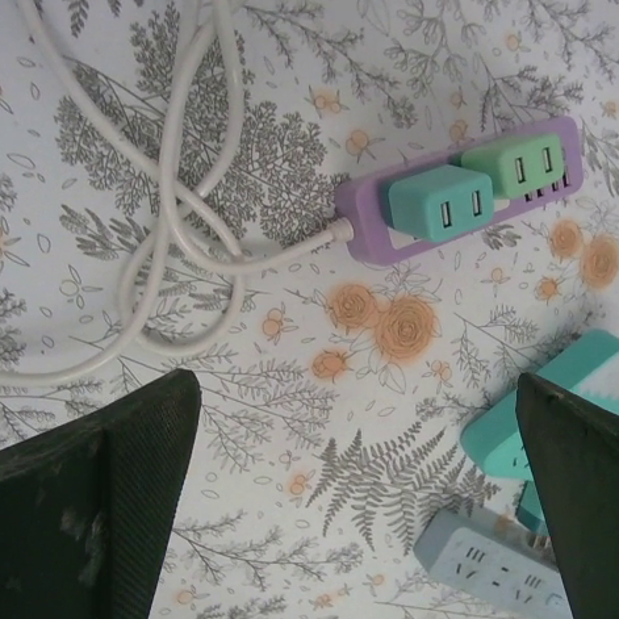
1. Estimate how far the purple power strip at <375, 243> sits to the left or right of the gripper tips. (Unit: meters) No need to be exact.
right by 0.01 m
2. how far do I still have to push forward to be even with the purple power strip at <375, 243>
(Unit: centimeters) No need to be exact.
13 cm
